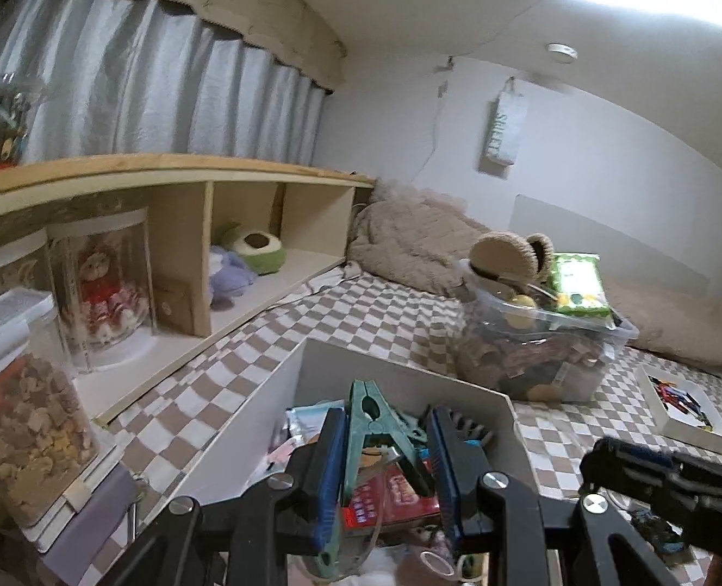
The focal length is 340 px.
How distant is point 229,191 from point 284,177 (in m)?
0.30

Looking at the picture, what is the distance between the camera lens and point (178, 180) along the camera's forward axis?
365mm

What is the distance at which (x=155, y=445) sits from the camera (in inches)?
11.94

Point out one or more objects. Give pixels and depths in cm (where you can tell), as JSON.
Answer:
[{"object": "clear case", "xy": [108, 293]}, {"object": "wooden shelf", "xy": [181, 177], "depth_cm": 36.8}, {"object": "teal clothespin", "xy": [371, 426], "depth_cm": 10.8}, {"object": "red packet", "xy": [392, 499], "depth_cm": 22.1}]

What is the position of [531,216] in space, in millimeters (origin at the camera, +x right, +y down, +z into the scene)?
(695, -336, 1233)

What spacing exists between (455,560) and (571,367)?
0.51 meters

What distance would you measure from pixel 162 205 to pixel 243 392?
1.012ft

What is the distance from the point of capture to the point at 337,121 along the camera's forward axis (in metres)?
1.34

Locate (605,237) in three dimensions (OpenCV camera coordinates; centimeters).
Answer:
(104.1, -27.6, 114.9)

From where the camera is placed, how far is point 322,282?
889 mm

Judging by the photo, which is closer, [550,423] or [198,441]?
[198,441]

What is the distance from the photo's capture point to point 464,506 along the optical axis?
0.211 ft

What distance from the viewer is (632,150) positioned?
1.00 metres

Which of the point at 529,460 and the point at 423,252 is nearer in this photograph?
the point at 529,460

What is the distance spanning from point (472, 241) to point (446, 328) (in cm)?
42.8

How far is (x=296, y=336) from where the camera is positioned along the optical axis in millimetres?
628

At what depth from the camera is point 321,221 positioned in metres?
1.12

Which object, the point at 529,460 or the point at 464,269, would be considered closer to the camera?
the point at 529,460
